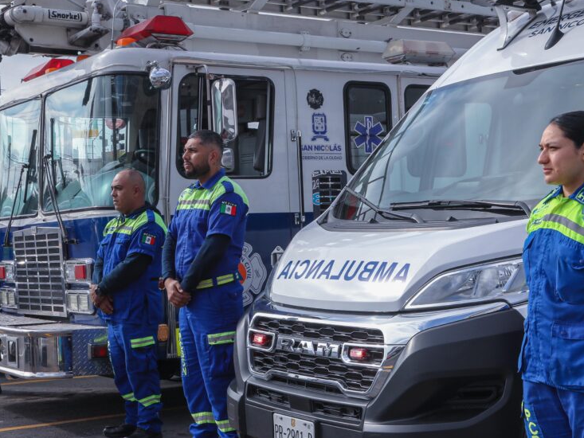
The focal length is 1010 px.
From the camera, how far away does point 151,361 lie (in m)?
6.90

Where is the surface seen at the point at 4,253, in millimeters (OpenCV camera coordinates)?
(-2448, 298, 8758)

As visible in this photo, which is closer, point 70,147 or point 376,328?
point 376,328

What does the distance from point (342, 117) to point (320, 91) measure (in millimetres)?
294

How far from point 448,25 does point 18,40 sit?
4252mm

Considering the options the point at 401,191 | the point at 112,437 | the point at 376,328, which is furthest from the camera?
the point at 112,437

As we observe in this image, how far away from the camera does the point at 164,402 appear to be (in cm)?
878

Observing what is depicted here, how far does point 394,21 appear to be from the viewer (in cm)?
976

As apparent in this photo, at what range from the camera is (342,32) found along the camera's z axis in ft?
30.1

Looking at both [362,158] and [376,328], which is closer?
[376,328]

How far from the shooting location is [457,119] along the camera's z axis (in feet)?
17.4

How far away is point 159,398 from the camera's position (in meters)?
6.89

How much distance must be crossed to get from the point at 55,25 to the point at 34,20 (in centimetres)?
20

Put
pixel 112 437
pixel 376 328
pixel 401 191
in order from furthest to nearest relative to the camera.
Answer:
pixel 112 437 > pixel 401 191 > pixel 376 328

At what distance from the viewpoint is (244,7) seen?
8962 millimetres

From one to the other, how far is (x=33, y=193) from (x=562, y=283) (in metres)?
5.61

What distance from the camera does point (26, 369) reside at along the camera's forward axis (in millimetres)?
7332

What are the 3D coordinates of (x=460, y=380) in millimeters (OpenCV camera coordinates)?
(658, 632, 3935)

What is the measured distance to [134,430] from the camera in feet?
24.1

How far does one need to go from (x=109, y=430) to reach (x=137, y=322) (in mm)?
998

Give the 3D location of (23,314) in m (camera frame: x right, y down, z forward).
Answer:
(-2.19, 0.78, 8.36)

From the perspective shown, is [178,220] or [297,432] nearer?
[297,432]

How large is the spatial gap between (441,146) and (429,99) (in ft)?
1.80
